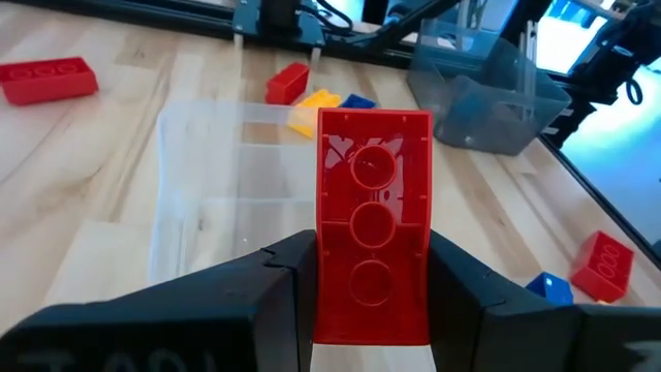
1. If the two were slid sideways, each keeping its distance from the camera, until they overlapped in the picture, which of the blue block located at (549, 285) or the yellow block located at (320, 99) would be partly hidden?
The yellow block.
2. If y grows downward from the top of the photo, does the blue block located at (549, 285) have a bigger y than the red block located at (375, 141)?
Yes.
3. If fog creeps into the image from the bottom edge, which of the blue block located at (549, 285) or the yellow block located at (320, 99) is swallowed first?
The blue block.
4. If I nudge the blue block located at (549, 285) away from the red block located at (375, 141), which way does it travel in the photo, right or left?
Right.
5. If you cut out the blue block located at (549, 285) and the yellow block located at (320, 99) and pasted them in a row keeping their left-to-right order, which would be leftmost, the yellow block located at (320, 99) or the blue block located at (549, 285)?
The yellow block.
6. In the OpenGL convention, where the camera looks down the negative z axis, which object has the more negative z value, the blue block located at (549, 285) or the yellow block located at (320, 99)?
The yellow block.
